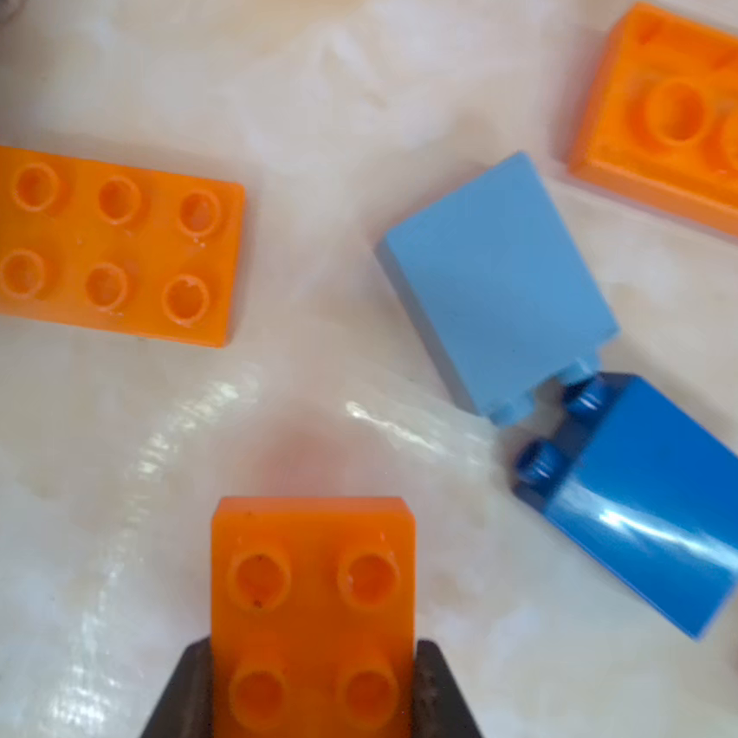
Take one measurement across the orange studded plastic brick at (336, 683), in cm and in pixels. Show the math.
Actual span ≈ 2.8 cm
Edge pixels: (214, 683), (410, 683)
Span in the image = 410 − 214 = 196 px
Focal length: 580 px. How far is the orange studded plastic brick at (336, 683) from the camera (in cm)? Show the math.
Depth = focal length × actual span ÷ span in the image = 580 × 2.8 ÷ 196 = 8.3 cm
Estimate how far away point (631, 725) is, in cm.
12.6
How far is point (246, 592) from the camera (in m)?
0.083
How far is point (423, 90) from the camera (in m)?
0.129
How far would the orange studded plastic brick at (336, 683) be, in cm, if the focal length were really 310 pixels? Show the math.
Depth = focal length × actual span ÷ span in the image = 310 × 2.8 ÷ 196 = 4.4 cm
